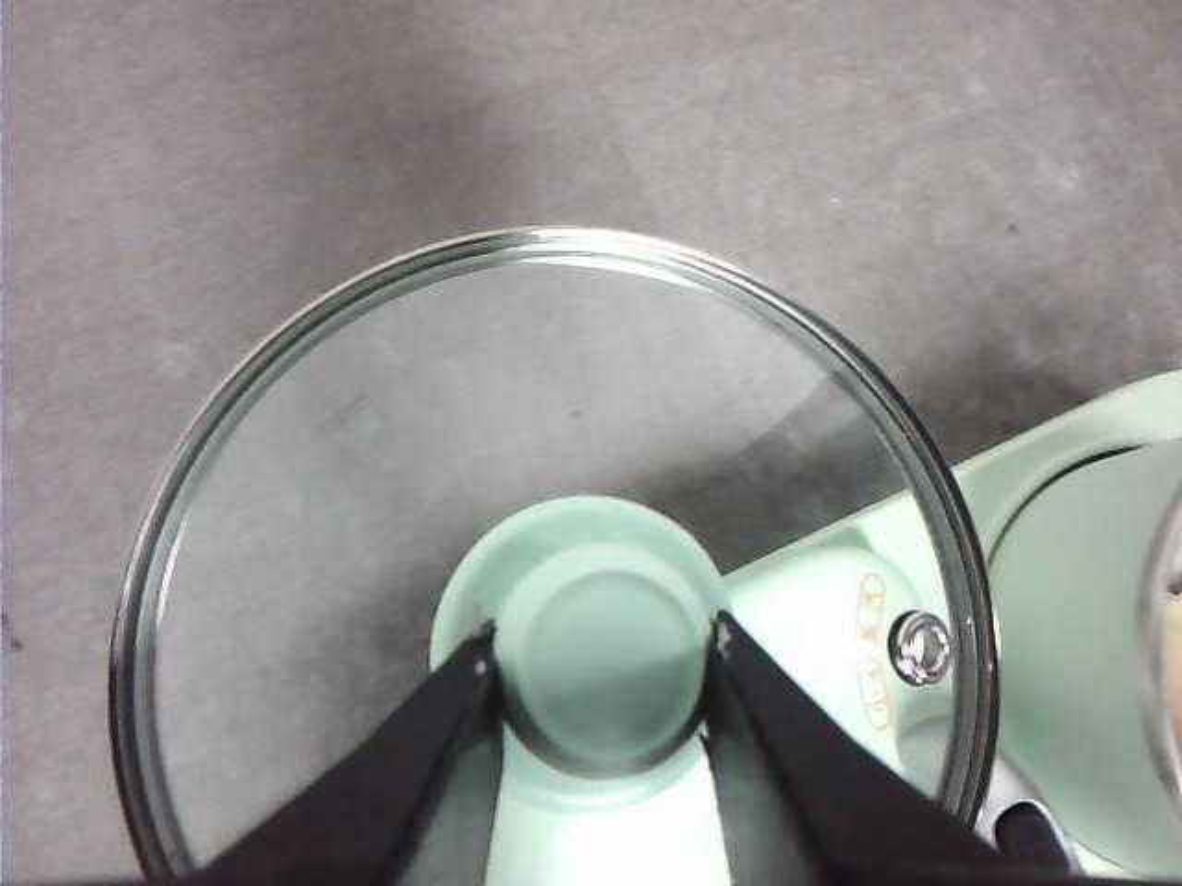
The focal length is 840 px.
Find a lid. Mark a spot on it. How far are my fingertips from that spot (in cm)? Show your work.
Where the fingertips would meet: pixel (611, 645), depth ≈ 12.3 cm
Lid: pixel (490, 377), depth ≈ 35.9 cm
Forward = object depth − fingertip depth = 35.9 − 12.3 = 23.6 cm
Right of the fingertips ≈ -5.0 cm
Down from the fingertips ≈ -5.8 cm
Distance = √(forward² + right² + down²) = √(23.6² + (-5.0)² + (-5.8)²) = 24.8 cm
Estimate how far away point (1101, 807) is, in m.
0.251
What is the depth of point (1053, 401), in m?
0.381
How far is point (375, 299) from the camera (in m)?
0.151
